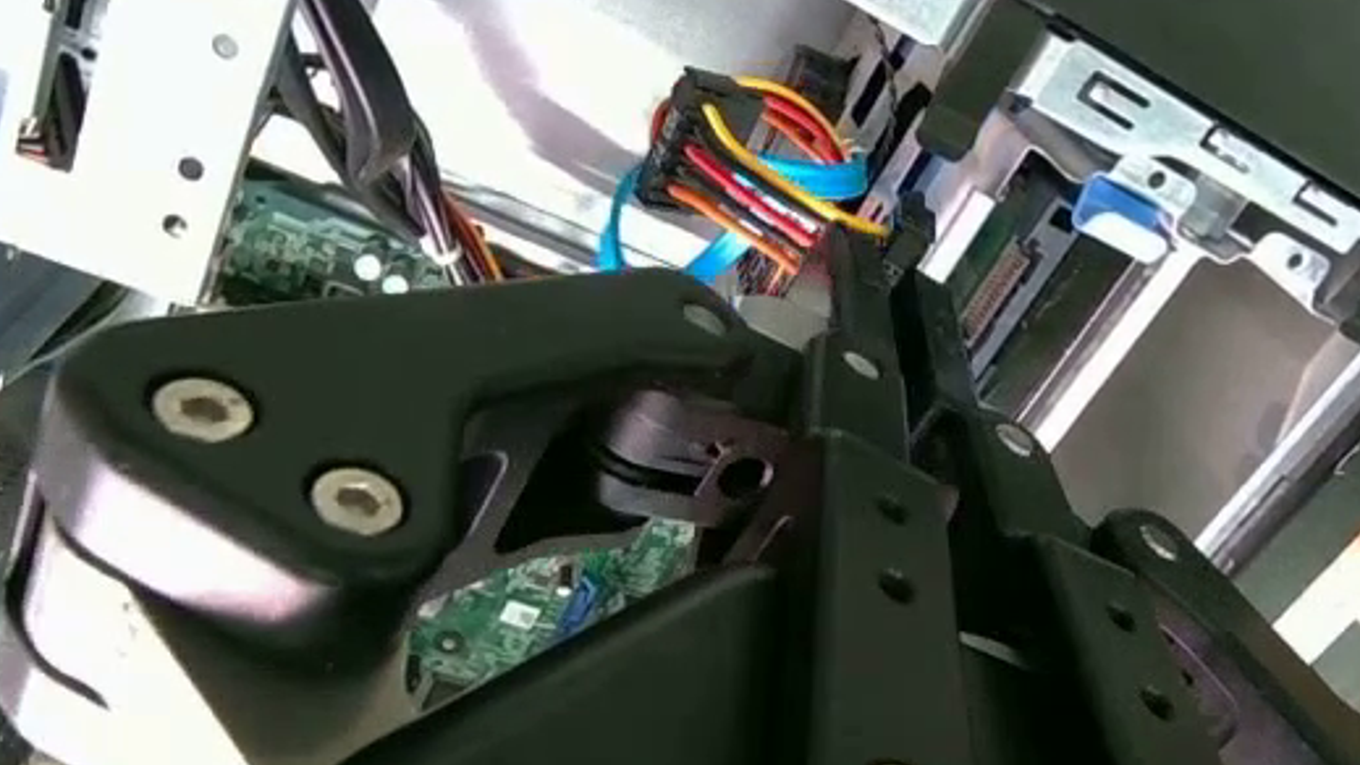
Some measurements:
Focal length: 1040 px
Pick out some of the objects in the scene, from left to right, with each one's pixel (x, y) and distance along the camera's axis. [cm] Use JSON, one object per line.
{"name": "green circuit board", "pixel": [281, 242], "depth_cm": 31.0}
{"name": "green circuit board", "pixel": [459, 640], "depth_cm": 40.2}
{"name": "multicolored cable bundle", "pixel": [755, 161], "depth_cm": 18.9}

